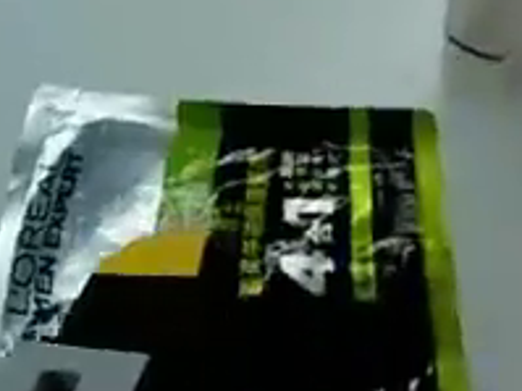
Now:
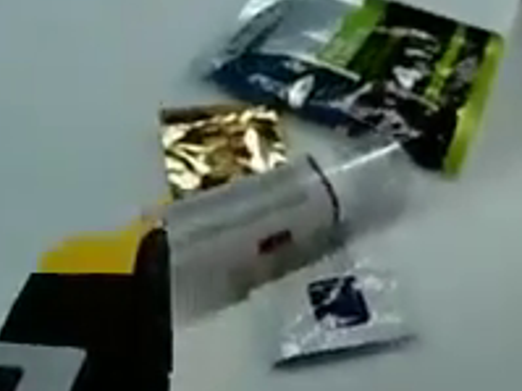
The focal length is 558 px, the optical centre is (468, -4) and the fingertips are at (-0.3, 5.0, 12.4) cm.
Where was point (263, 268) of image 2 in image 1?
out of view
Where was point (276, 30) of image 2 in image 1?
[63, 234]
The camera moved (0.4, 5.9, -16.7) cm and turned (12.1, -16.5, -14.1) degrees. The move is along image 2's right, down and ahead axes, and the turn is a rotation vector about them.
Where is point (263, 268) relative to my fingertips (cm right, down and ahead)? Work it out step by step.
Same point in image 1: out of view, so can't triangulate
Estimated depth ≈ 19.1 cm
Right of the camera ≈ -8.1 cm
Down from the camera ≈ 10.8 cm
From the fingertips = (right, down, depth) - fingertips = (-8.1, 10.8, 19.1) - (-0.3, 5.0, 12.4) = (-7.8, 5.8, 6.7) cm
Between the fingers? no
